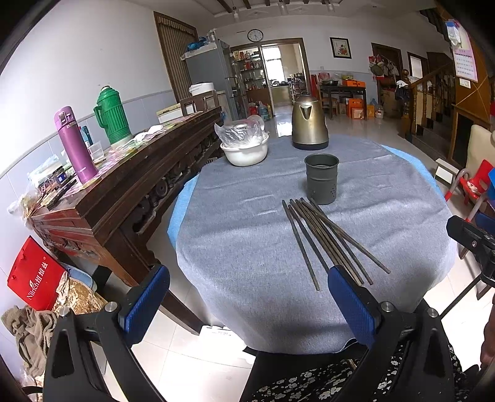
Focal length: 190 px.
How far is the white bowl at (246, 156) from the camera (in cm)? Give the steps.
True size ≈ 16.5 cm
Edges: (226, 156), (267, 149)
Apparent size = sqrt((267 - 226)^2 + (156 - 149)^2) = 42 px
Distance = focal length * true size / apparent size = 190 * 16.5 / 42 = 74.6 cm
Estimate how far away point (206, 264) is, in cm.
37.0
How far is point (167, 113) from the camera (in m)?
1.73
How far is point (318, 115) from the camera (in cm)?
66.1
